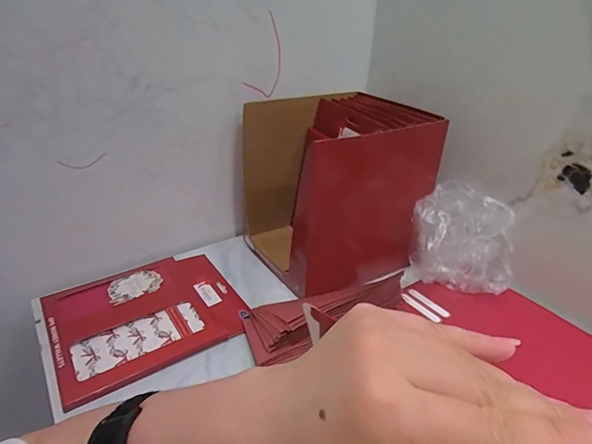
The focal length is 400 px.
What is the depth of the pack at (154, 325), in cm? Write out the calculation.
Endpoints: (56, 387), (245, 302)
Real span ≈ 27.6 cm
Apparent span = √((245 - 56)² + (387 - 302)²) = 207 px
Depth = focal length × real span / apparent span = 400 × 27.6 / 207 = 53.3 cm
